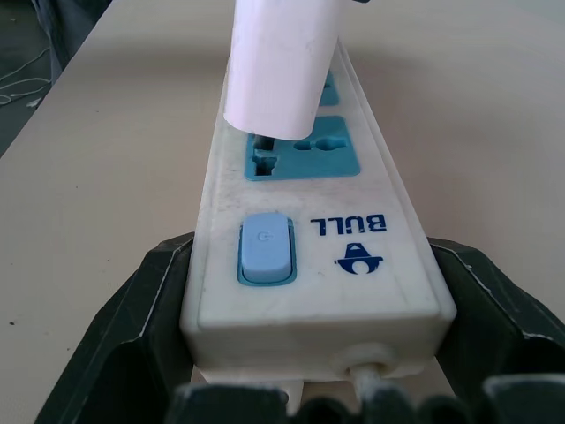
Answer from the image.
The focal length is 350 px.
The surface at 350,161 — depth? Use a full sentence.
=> The depth at the surface at 350,161 is 9.6 centimetres.
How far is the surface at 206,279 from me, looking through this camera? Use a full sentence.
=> The depth at the surface at 206,279 is 7.2 centimetres.
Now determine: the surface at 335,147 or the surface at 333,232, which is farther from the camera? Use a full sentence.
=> Ranking the surface at 335,147 and the surface at 333,232 by depth, the farther comes out as the surface at 335,147.
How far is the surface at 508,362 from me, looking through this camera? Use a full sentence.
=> In camera coordinates, the surface at 508,362 has a depth of 5.9 centimetres.
